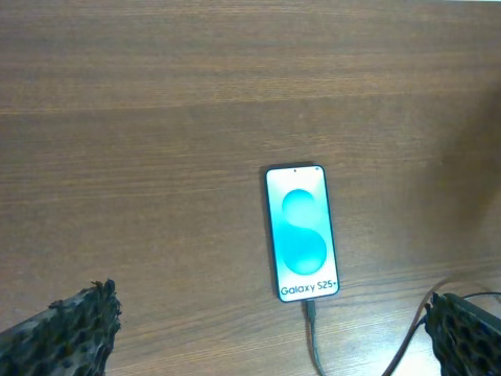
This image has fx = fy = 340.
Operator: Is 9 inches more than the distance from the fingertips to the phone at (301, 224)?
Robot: nope
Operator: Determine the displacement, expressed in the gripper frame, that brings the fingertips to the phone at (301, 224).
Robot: 1.0 inches to the right / 5.7 inches down / 10.9 inches forward
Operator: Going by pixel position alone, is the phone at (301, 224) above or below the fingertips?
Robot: above
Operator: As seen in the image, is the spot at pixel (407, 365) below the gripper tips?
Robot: yep
